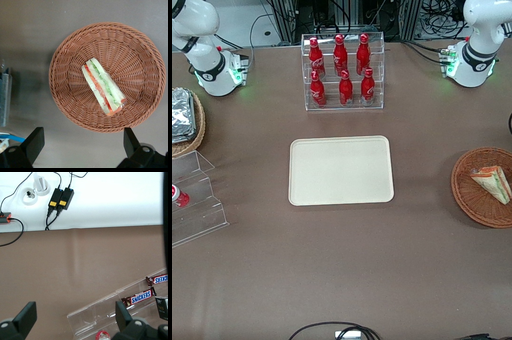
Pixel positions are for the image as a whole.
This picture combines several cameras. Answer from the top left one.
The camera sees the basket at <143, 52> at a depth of 328mm.
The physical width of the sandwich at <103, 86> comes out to 53mm.
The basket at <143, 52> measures 290mm across.
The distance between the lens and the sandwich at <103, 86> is 308mm.
